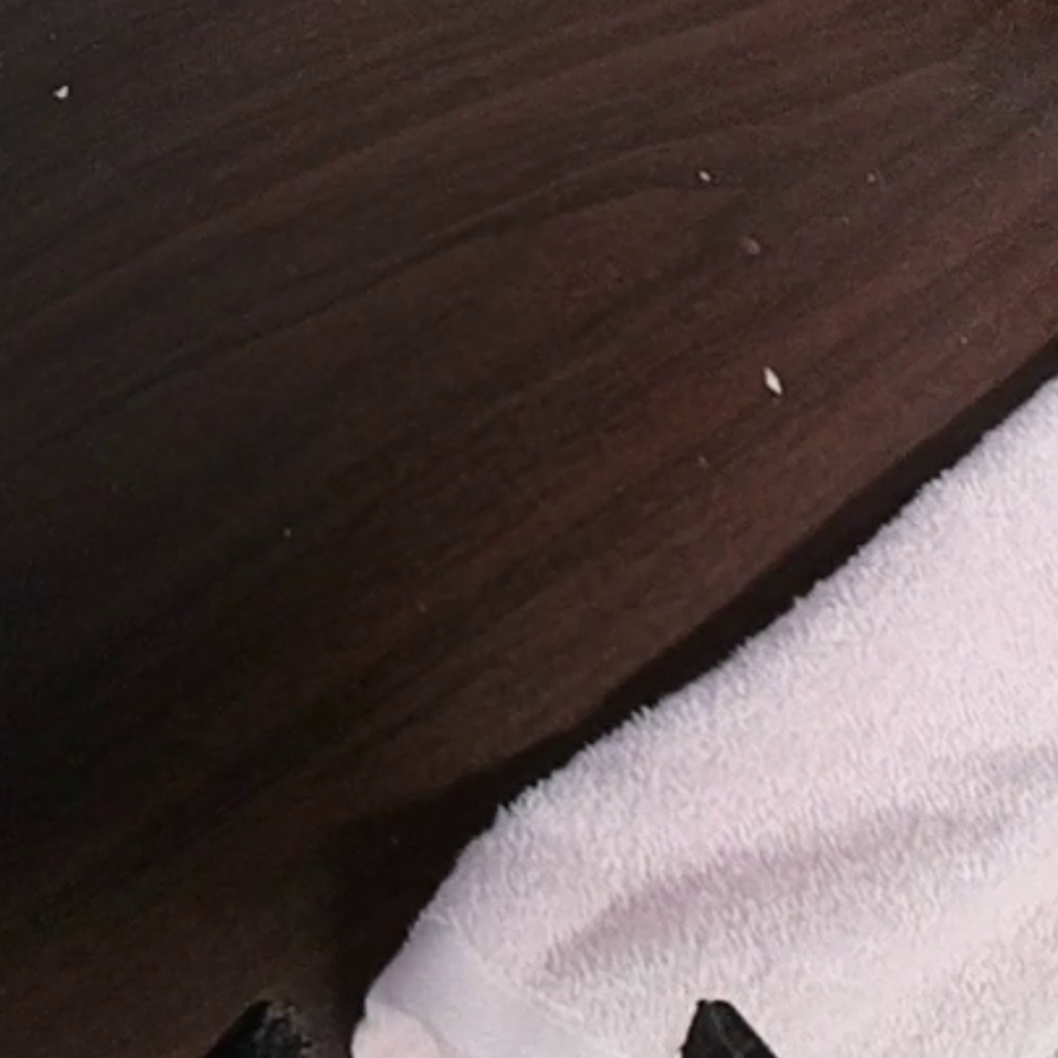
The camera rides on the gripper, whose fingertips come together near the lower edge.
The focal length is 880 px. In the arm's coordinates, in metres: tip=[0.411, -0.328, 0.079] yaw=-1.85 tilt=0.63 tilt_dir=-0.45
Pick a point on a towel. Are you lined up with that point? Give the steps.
Towel: pixel (944, 828)
Where the gripper would land if lowered straight down: (446, 943)
Error right in the image ≈ 0.110 m
Error up in the image ≈ 0.017 m
Image right, in the arm's axes = (cos(yaw), sin(yaw)) = (cos(-1.85), sin(-1.85)) = (-0.276, -0.961)
Image up, in the arm's axes = (-sin(yaw), cos(yaw)) = (0.961, -0.276)
Move = error right * image right + error up * image up = 0.110 * (-0.276, -0.961) + 0.017 * (0.961, -0.276) = (-0.014, -0.110) m
New position = tip + move = (0.411, -0.328) + (-0.014, -0.110) = (0.397, -0.438) m
Distance to move = sqrt((-0.014)^2 + (-0.110)^2) = 0.111 m
Lined up (within 0.02 m)? 0.111 >= 0.02, so no
